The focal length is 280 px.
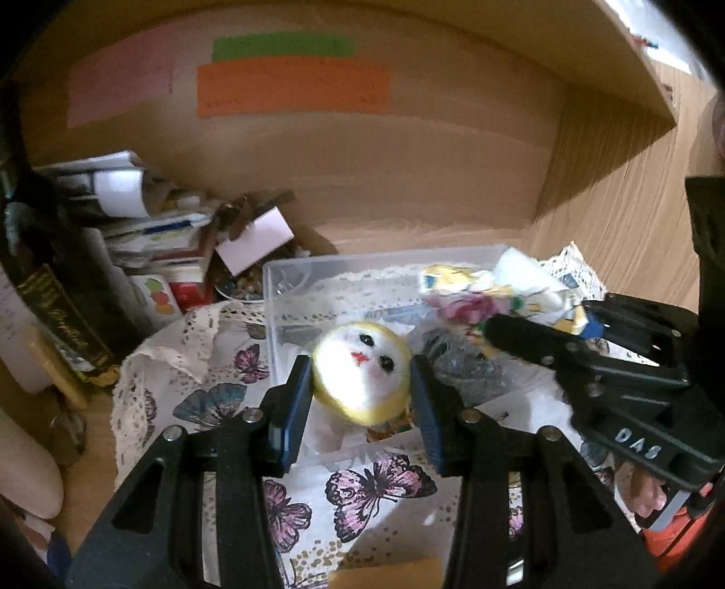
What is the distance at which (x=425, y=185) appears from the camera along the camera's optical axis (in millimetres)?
350

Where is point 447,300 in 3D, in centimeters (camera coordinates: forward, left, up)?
(13.9, -4.7, -0.4)

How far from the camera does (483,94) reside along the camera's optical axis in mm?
274

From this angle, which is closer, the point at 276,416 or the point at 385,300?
the point at 276,416

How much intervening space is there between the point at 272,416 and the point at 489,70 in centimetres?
41.9

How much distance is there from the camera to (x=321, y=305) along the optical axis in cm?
29.7

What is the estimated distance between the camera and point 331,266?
24.7cm

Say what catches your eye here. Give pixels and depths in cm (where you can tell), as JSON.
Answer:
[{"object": "clear plastic box", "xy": [290, 290]}, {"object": "round yellow-and-white plush toy", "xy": [363, 372], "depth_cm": 10.4}, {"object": "cloth", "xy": [490, 290], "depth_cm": 13.5}]

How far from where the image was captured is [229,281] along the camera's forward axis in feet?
0.863

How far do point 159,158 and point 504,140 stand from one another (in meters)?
0.454

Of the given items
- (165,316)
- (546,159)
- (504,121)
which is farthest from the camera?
(546,159)

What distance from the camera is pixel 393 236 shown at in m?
0.390

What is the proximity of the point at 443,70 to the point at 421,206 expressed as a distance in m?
0.194

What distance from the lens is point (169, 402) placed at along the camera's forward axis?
18.3 cm

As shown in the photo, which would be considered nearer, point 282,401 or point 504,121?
point 282,401

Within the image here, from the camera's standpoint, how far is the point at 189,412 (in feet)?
0.604

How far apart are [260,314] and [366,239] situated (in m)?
0.188

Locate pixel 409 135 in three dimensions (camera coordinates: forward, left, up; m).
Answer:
(0.299, -0.065, 0.191)
